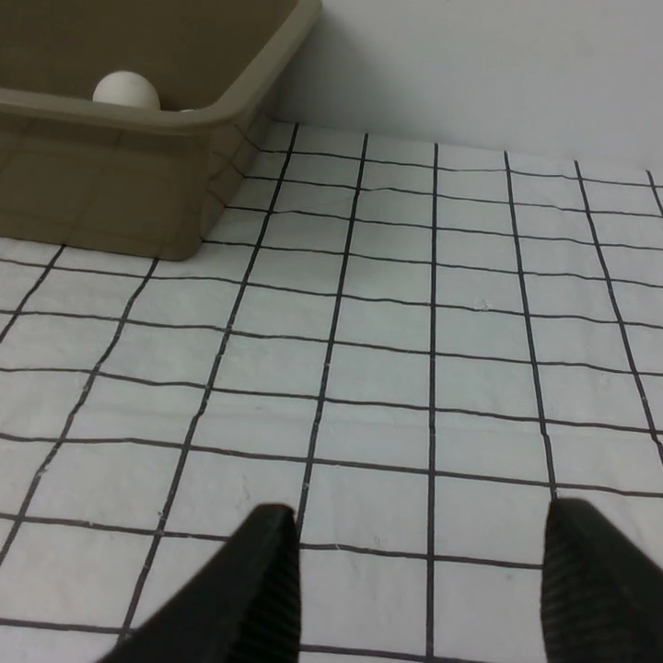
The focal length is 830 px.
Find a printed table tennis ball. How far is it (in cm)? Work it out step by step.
Location: (122, 88)
Endpoints: (97, 84), (156, 92)
Apparent span = sqrt((156 - 97)**2 + (92 - 84)**2) = 60 px
Physical span ~ 3.5 cm
Distance = focal length * physical span / apparent span = 830 * 3.5 / 60 = 48.4 cm
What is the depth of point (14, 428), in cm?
33.2
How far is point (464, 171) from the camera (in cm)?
55.6
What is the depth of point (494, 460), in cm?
34.2
